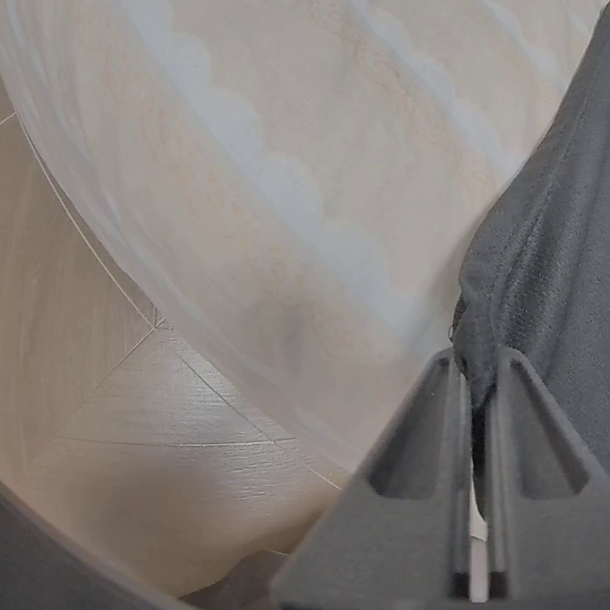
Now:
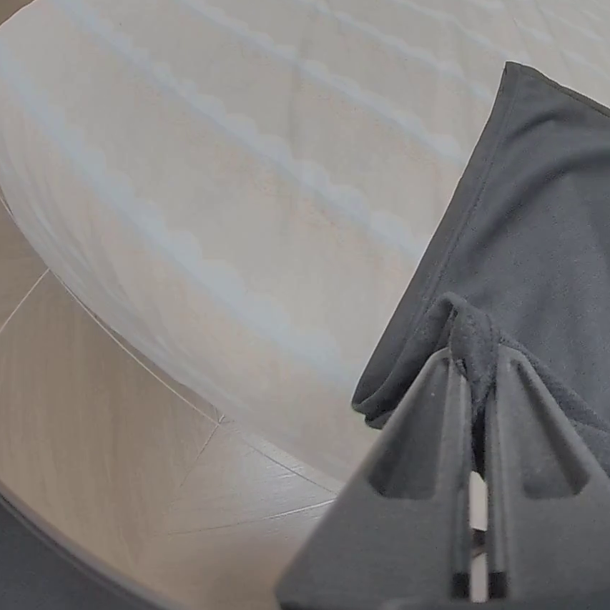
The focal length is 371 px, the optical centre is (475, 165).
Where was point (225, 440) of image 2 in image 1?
[157, 348]
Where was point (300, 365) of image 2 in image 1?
[319, 276]
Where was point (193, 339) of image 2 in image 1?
[157, 201]
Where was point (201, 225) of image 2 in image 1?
[222, 39]
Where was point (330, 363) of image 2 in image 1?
[367, 284]
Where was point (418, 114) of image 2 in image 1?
[517, 16]
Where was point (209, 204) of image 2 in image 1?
[241, 17]
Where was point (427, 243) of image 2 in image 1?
[517, 157]
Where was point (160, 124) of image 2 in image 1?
out of view
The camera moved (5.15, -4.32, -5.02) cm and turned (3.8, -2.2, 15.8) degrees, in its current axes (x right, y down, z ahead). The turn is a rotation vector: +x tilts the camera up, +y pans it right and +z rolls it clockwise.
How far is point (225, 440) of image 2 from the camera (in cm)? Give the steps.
In image 1: (157, 348)
Lens distortion: too large to triangulate
Estimated depth ≈ 38.1 cm
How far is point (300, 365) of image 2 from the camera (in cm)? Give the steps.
In image 1: (319, 276)
Lens distortion: too large to triangulate
Estimated depth ≈ 15.3 cm
